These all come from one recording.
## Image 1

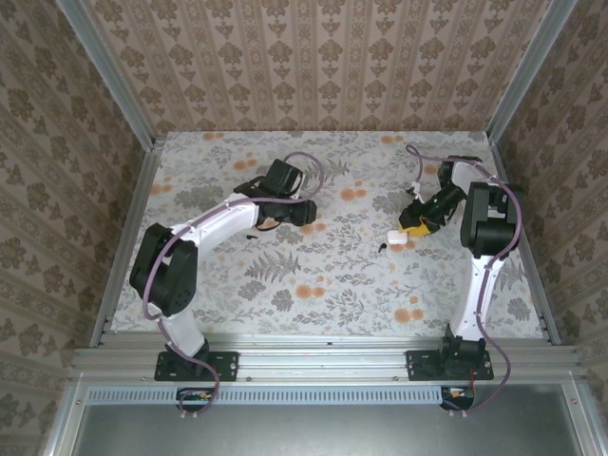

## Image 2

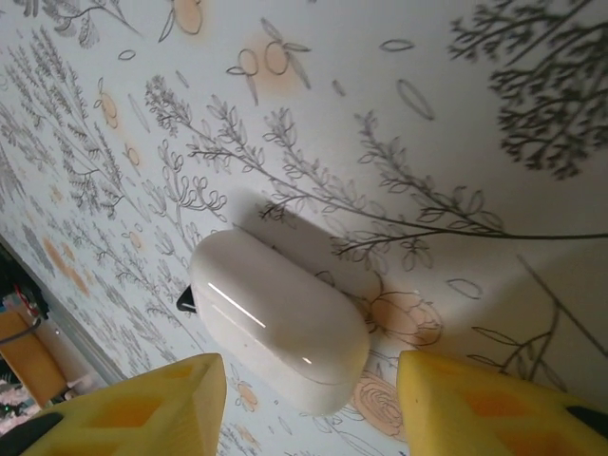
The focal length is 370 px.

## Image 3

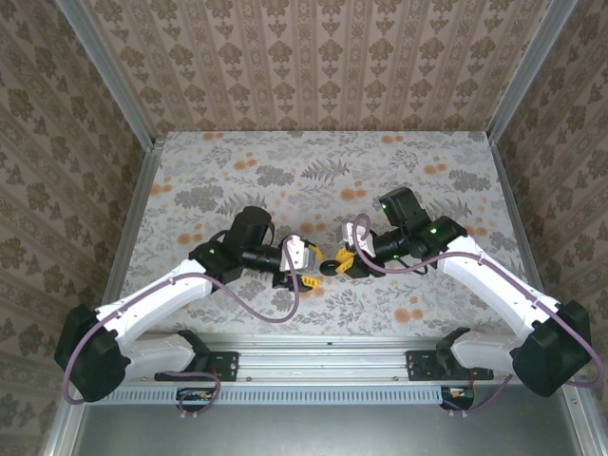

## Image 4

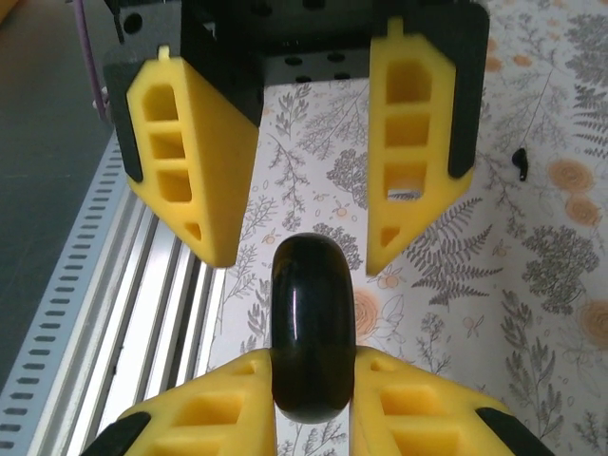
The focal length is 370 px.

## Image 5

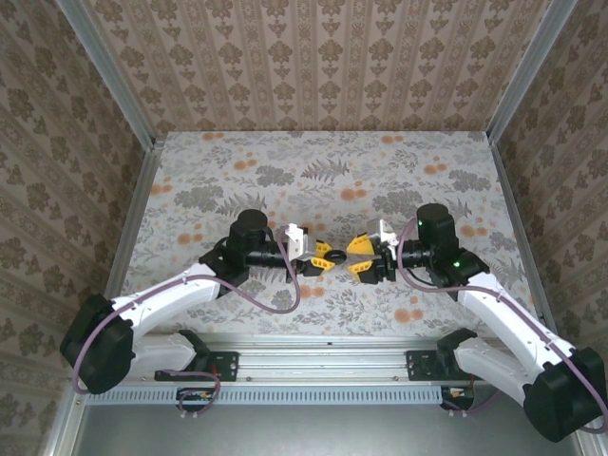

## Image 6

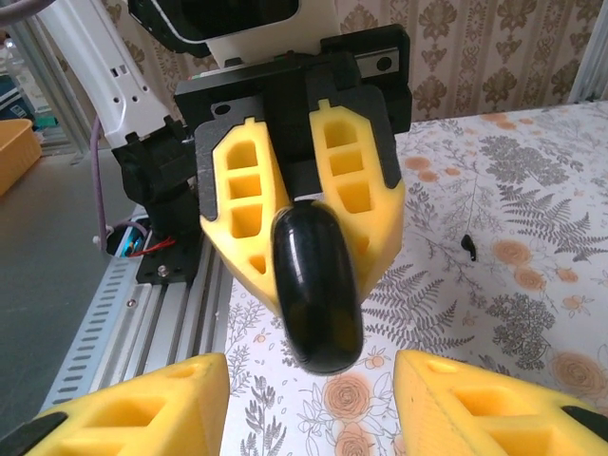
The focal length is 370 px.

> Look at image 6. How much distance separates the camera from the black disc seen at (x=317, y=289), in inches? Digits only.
3
